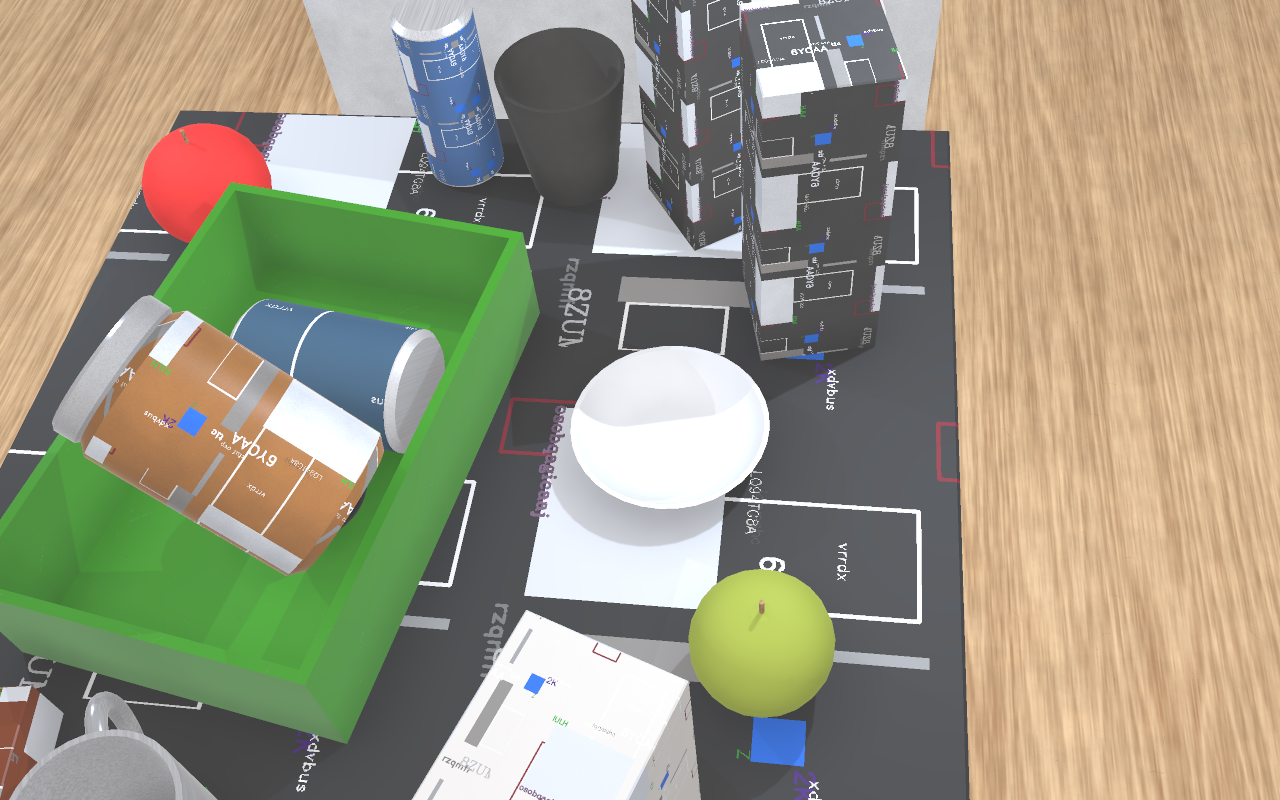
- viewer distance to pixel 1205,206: 1853 mm.
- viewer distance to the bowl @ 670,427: 745 mm.
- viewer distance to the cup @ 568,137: 805 mm.
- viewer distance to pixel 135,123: 2149 mm.
